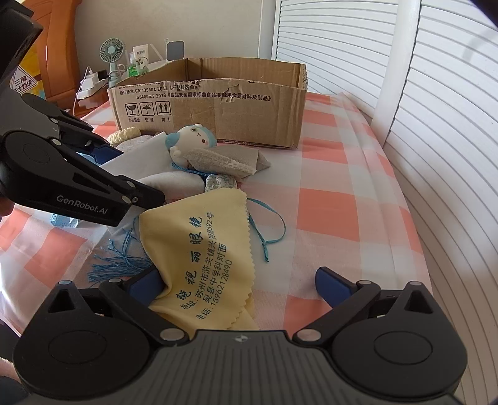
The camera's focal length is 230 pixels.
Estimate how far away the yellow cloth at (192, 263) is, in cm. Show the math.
Real span ≈ 5.6 cm
Edges: (157, 268), (251, 257)
Apparent span = √((251 - 157)² + (268 - 257)²) = 95 px
Distance from the camera = focal length · real span / apparent span = 230 · 5.6 / 95 = 13.6 cm
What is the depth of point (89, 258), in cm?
15.3
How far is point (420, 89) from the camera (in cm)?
23.5
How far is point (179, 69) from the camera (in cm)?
40.1
